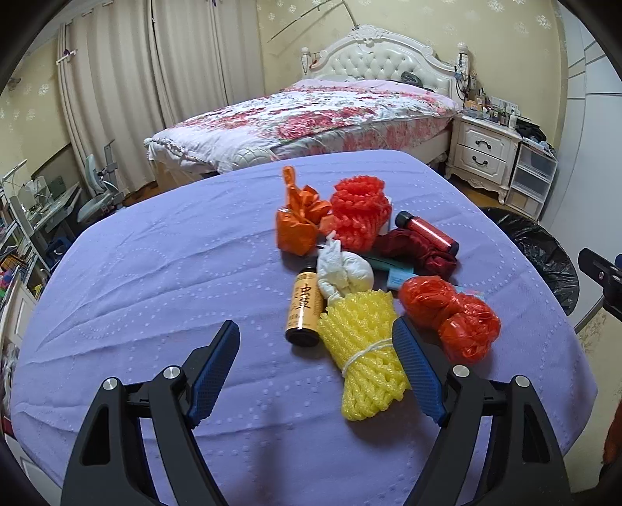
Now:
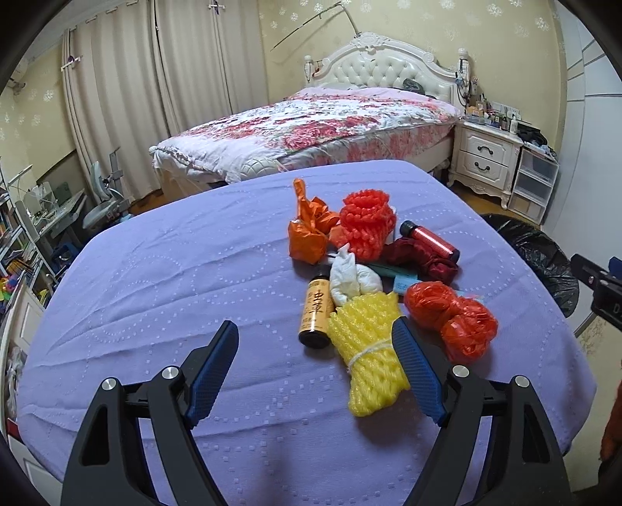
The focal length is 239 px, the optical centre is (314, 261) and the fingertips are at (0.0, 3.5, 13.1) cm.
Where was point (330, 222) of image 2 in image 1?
[321, 211]
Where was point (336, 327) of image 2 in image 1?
[331, 326]
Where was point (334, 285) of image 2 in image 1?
[321, 275]
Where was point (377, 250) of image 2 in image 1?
[369, 240]
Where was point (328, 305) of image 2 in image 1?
[316, 300]
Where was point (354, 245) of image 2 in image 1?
[344, 233]
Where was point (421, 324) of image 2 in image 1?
[418, 322]
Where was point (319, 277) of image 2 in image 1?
[307, 270]
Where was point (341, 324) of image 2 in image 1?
[338, 322]
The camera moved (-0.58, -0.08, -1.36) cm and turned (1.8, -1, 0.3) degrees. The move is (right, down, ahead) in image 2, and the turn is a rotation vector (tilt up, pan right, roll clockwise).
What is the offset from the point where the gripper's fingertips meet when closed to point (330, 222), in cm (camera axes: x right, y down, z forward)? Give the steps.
Same point in image 1: (321, 211)
Lens distortion: small
With the camera's turn undone = (321, 211) rotated by (-1.8, 1, -0.3) degrees = (325, 219)
Shift in x = 325 − 330 = -5 px, too small to triangulate
Estimated depth ≈ 24.1 cm
Right of the camera = (x − centre x) × depth ÷ focal length = (330 − 314) × 24.1 ÷ 239 = 1.6 cm
Down from the camera = (y − centre y) × depth ÷ focal length = (222 − 261) × 24.1 ÷ 239 = -3.9 cm
Offset = (right, down, depth) − fingertips = (1.6, -3.9, 24.1) − (0.0, 3.5, 13.1) = (1.6, -7.4, 11.0) cm
Between the fingers? no
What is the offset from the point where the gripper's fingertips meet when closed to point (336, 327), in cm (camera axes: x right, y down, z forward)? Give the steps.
Same point in image 1: (331, 326)
Lens distortion: small
With the camera's turn undone = (331, 326) rotated by (-1.8, 1, -0.3) degrees = (336, 334)
Shift in y = 334 − 327 = 7 px, too small to triangulate
Estimated depth ≈ 14.5 cm
Right of the camera = (x − centre x) × depth ÷ focal length = (336 − 314) × 14.5 ÷ 239 = 1.3 cm
Down from the camera = (y − centre y) × depth ÷ focal length = (327 − 261) × 14.5 ÷ 239 = 4.0 cm
Offset = (right, down, depth) − fingertips = (1.3, 4.0, 14.5) − (0.0, 3.5, 13.1) = (1.3, 0.5, 1.4) cm
Between the fingers? maybe
